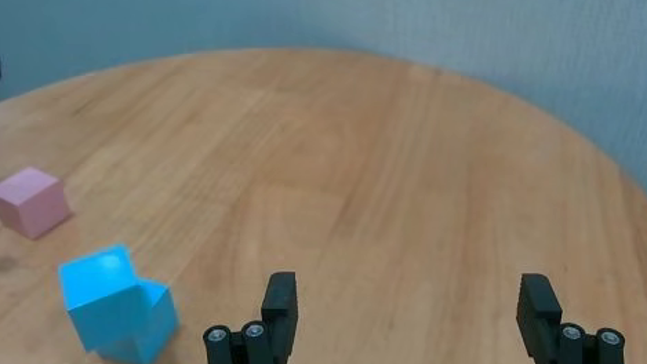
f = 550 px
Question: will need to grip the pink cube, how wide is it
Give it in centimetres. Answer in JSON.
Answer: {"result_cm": 4.3}

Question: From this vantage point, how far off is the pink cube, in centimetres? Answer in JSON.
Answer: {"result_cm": 34.0}

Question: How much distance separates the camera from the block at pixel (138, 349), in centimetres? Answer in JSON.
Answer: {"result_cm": 26.6}

